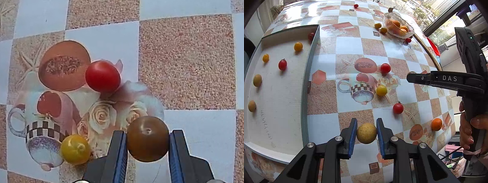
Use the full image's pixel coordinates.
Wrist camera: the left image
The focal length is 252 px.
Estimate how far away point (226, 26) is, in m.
0.163
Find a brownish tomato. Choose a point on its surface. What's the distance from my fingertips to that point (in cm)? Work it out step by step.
Where the fingertips would meet: at (148, 145), depth ≈ 12.9 cm
Brownish tomato: at (147, 139), depth ≈ 11.3 cm
Ahead = object depth − fingertip depth = 11.3 − 12.9 = -1.6 cm
Right of the fingertips ≈ 0.0 cm
Down from the fingertips ≈ -0.7 cm
Total distance = √(ahead² + right² + down²) = √((-1.6)² + 0.0² + (-0.7)²) = 1.7 cm
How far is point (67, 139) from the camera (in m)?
0.169
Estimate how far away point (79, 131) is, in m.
0.184
